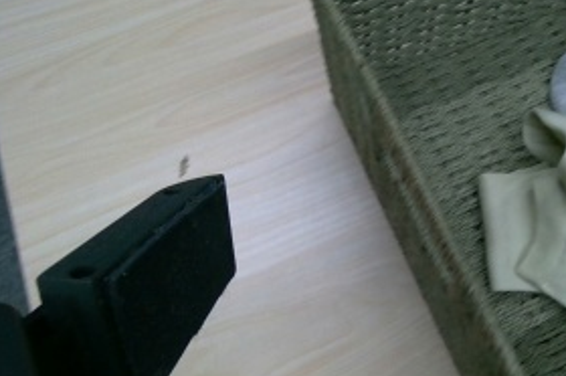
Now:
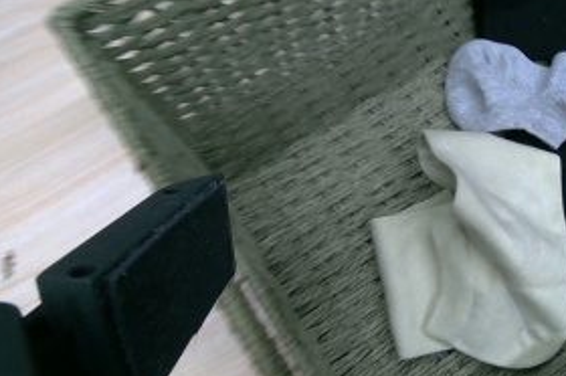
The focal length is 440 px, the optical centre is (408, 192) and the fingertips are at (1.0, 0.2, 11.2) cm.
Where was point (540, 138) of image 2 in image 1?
out of view
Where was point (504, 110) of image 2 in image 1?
out of view
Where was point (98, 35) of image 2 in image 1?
out of view
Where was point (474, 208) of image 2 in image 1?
out of view
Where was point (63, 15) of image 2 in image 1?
out of view
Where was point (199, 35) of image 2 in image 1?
[381, 0]
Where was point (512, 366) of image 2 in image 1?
out of view
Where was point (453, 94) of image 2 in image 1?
[557, 87]
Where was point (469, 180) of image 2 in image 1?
out of view
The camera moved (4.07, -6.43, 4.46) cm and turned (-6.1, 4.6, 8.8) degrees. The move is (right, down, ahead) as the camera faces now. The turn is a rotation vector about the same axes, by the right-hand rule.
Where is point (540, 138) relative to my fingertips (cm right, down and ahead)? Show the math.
Same point in image 1: out of view, so can't triangulate
Depth ≈ 26.0 cm
Right of the camera = (x - centre x) * depth / focal length = (540 - 408) * 26.0 / 440 = 7.8 cm
Down from the camera = (y - centre y) * depth / focal length = (138 - 192) * 26.0 / 440 = -3.2 cm
Offset = (right, down, depth) - fingertips = (7.8, -3.2, 26.0) - (1.0, 0.2, 11.2) = (6.8, -3.4, 14.8) cm
Would closing now pinch that exact spot? no
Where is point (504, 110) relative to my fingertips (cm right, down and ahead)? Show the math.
Same point in image 1: out of view, so can't triangulate
Depth ≈ 26.1 cm
Right of the camera = (x - centre x) * depth / focal length = (504 - 408) * 26.1 / 440 = 5.7 cm
Down from the camera = (y - centre y) * depth / focal length = (110 - 192) * 26.1 / 440 = -4.9 cm
Offset = (right, down, depth) - fingertips = (5.7, -4.9, 26.1) - (1.0, 0.2, 11.2) = (4.7, -5.1, 14.9) cm
Would closing now pinch that exact spot? no
